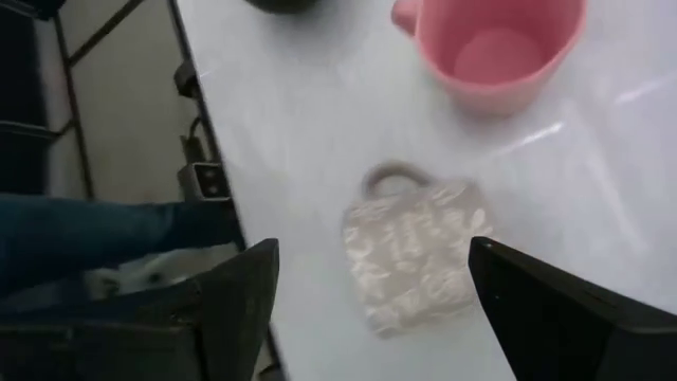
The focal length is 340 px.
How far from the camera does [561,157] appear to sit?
0.256m

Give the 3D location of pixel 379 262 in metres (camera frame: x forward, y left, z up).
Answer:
(0.210, -0.024, -0.043)

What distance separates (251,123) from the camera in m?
0.393

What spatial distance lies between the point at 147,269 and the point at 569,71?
1.501m

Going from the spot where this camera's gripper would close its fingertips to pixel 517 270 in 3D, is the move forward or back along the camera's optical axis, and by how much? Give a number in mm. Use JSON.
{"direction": "back", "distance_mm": 29}

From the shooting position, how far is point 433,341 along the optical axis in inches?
11.70

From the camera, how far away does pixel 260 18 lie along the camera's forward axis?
38.8 centimetres

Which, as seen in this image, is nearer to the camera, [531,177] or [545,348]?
[545,348]

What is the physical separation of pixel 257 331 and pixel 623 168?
0.274m

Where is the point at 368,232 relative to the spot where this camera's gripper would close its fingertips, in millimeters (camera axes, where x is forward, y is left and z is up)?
(109, -8, -7)

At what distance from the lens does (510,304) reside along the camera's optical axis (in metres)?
0.084

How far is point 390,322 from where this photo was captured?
0.207m

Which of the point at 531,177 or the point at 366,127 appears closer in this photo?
the point at 531,177

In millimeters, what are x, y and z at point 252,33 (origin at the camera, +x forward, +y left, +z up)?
(394, 102, 184)

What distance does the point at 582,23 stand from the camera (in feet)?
0.608

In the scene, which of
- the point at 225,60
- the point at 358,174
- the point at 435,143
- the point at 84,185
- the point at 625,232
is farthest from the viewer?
the point at 84,185

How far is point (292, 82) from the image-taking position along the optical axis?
0.368 meters

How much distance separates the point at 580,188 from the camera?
25.0 cm

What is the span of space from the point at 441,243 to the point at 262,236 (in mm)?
230

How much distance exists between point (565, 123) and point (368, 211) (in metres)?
0.167

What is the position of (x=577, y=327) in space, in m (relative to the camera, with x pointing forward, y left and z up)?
(0.064, -0.045, -0.025)

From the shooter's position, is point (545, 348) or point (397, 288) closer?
point (545, 348)

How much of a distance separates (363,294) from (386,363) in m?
0.147

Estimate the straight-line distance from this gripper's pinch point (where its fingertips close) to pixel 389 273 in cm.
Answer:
10.6

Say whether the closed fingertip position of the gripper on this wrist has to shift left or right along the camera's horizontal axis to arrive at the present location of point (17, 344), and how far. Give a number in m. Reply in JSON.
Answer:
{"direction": "left", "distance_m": 0.044}

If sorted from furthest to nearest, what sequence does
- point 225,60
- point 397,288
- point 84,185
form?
1. point 84,185
2. point 225,60
3. point 397,288

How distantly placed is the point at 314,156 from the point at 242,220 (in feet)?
0.390
